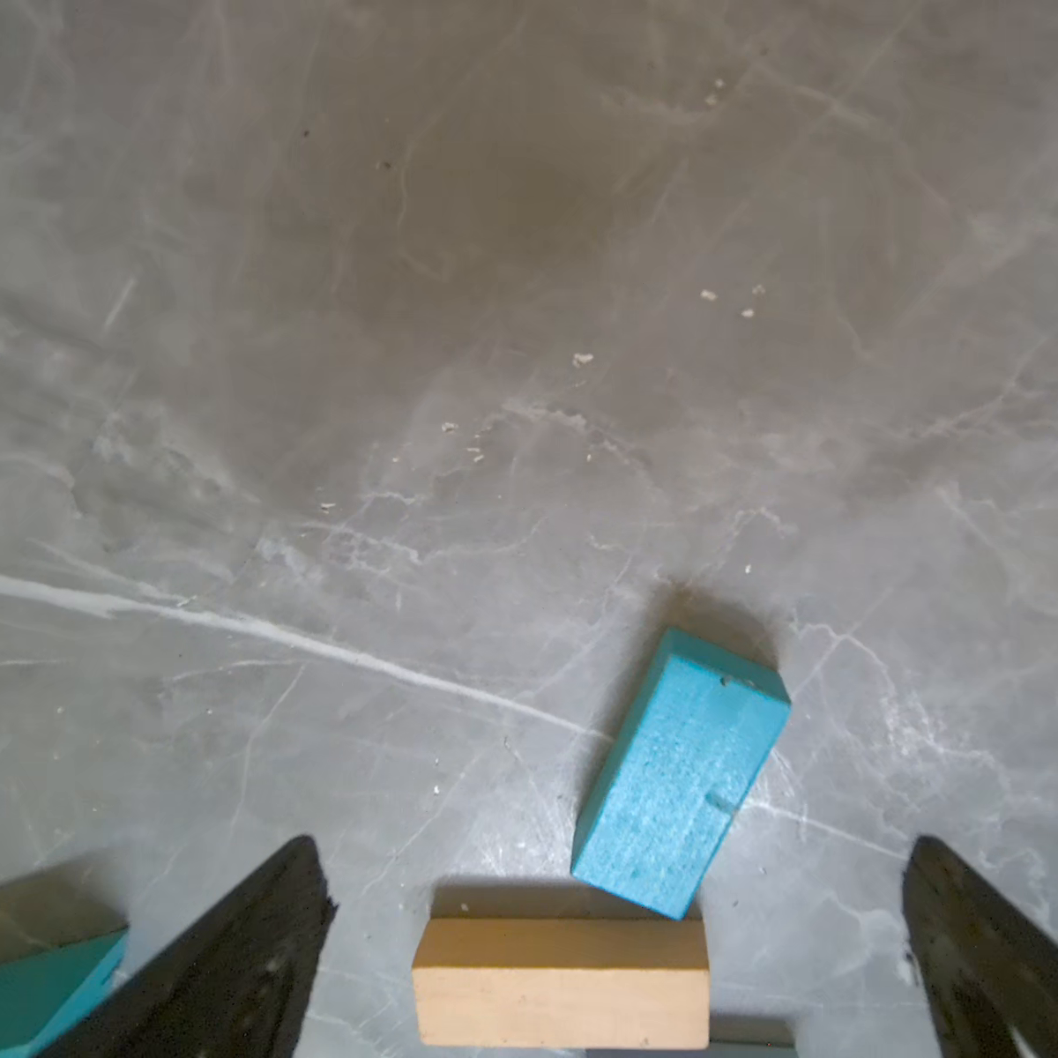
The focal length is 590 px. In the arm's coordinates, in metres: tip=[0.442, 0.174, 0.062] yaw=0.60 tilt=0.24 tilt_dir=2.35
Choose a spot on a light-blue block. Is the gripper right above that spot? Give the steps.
Light-blue block: pixel (709, 714)
Where the gripper would land: (601, 693)
Error right in the picture ≈ 0.024 m
Error up in the picture ≈ 0.004 m
Picture right, in the arm's axes = (cos(yaw), sin(yaw)) = (cos(0.60), sin(0.60)) = (0.825, 0.565)
Picture up, in the arm's axes = (-sin(yaw), cos(yaw)) = (-0.565, 0.825)
Move = error right × picture right + error up × picture up = 0.024 × (0.825, 0.565) + 0.004 × (-0.565, 0.825) = (0.018, 0.017) m
Target = tip + move = (0.442, 0.174) + (0.018, 0.017) = (0.460, 0.191) m
Length of the move = √(0.018² + 0.017²) = 0.025 m
Lined up (within 0.02 m)? 0.025 ≥ 0.02, so no
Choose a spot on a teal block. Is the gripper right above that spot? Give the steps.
Teal block: pixel (3, 1011)
Where the gripper would land: (601, 693)
Error right in the picture ≈ -0.152 m
Error up in the picture ≈ -0.077 m
Picture right, in the arm's axes = (cos(yaw), sin(yaw)) = (cos(0.60), sin(0.60)) = (0.825, 0.565)
Picture up, in the arm's axes = (-sin(yaw), cos(yaw)) = (-0.565, 0.825)
Move = error right × picture right + error up × picture up = -0.152 × (0.825, 0.565) + (-0.077) × (-0.565, 0.825) = (-0.082, -0.149) m
Target = tip + move = (0.442, 0.174) + (-0.082, -0.149) = (0.360, 0.025) m
Length of the move = √((-0.082)² + (-0.149)²) = 0.170 m
Lined up (within 0.02 m)? 0.170 ≥ 0.02, so no
